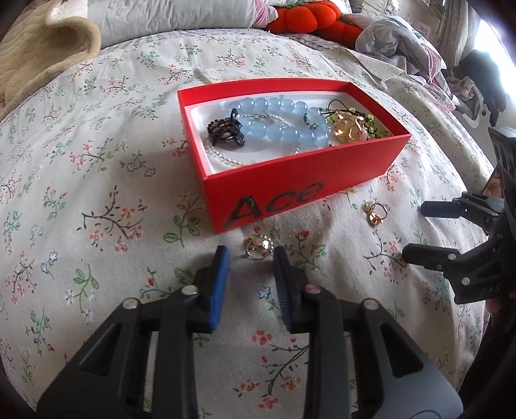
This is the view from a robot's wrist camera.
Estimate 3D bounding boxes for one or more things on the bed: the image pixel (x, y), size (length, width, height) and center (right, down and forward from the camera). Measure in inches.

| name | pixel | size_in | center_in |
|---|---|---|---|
| red box | [233, 198] | [7.3, 3.9, 2.4] | [1.5, -2.3, 5.9] |

